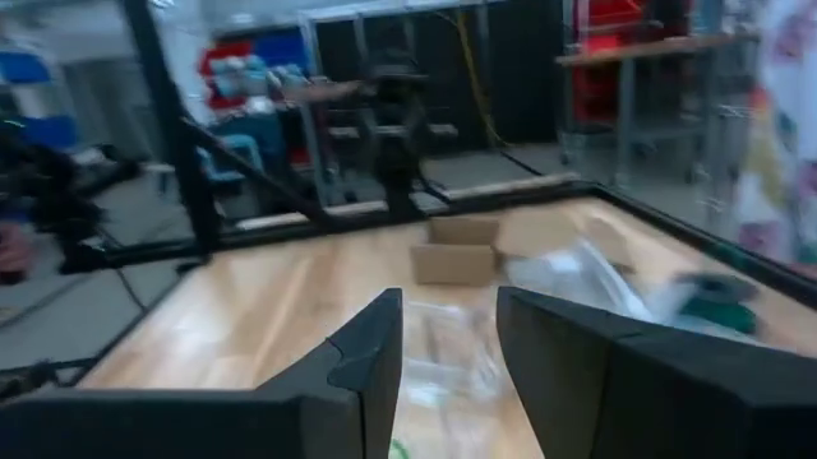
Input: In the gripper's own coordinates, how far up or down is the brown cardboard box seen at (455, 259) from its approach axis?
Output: 0.151 metres down
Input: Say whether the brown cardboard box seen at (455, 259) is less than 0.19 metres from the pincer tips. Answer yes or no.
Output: No
